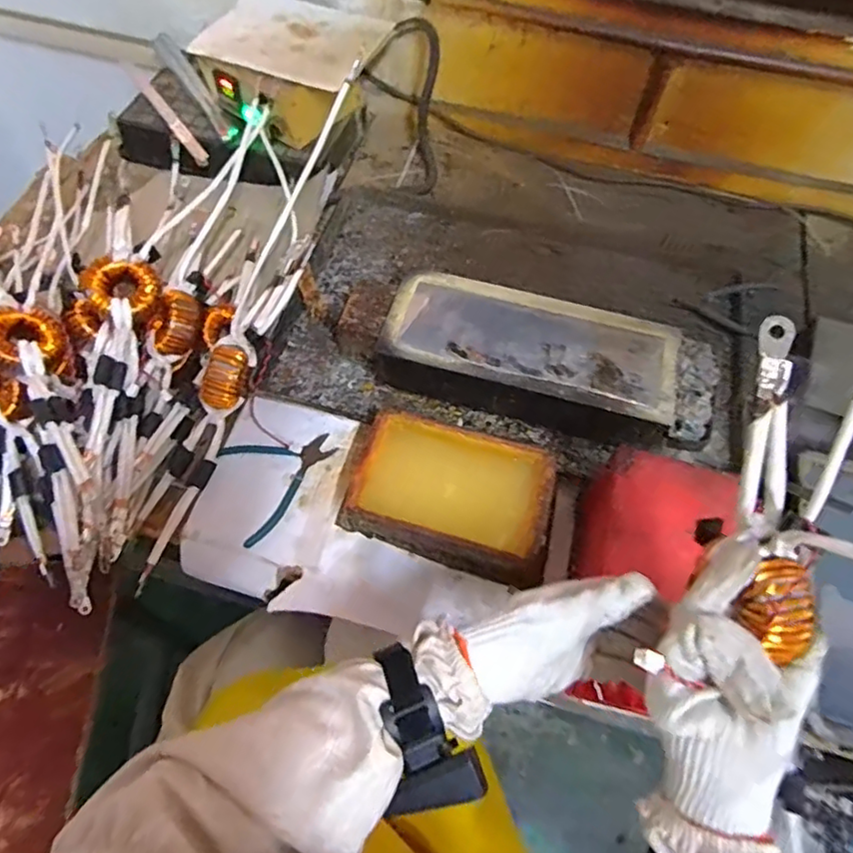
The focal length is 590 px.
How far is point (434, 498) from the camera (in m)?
0.601
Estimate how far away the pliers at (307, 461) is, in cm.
67.0
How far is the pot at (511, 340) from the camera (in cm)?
71.9
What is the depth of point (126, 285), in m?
0.648
